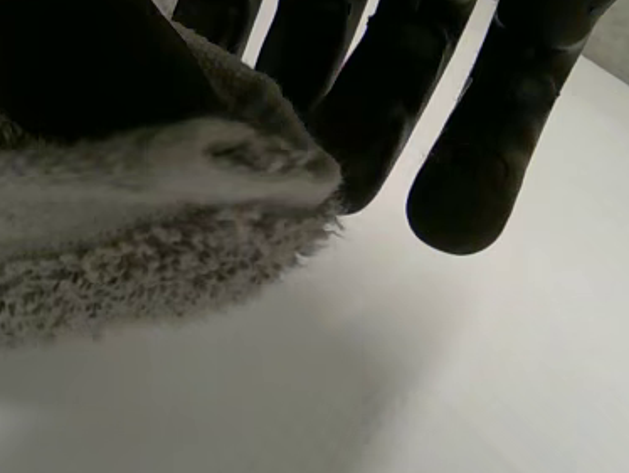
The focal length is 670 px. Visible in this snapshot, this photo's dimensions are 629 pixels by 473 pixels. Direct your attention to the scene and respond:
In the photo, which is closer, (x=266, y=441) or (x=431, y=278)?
(x=266, y=441)

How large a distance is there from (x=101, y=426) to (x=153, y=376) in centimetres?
1.8

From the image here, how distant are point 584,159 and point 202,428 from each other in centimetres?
32.0

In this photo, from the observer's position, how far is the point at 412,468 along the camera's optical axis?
158 millimetres

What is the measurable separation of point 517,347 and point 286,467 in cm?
9.9

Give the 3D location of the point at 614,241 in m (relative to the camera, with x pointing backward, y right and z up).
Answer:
(-0.312, 0.134, -0.002)

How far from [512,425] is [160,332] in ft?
0.325

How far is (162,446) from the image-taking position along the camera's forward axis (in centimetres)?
13.4

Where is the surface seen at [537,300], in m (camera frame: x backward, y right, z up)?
(-0.239, 0.077, -0.022)

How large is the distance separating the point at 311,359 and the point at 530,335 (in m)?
0.086

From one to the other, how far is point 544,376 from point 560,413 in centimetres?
1.3

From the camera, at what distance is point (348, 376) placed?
0.172m

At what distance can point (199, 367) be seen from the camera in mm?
153

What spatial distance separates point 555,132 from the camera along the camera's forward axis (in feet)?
1.359

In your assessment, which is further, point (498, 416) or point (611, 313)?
point (611, 313)

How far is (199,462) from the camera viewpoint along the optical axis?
0.135 meters

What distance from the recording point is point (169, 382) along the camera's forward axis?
0.481 ft

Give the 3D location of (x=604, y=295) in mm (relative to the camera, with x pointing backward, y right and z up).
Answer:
(-263, 110, -23)

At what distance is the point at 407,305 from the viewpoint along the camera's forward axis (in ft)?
0.671

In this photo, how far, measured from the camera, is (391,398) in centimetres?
17.2

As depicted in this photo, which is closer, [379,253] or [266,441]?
[266,441]
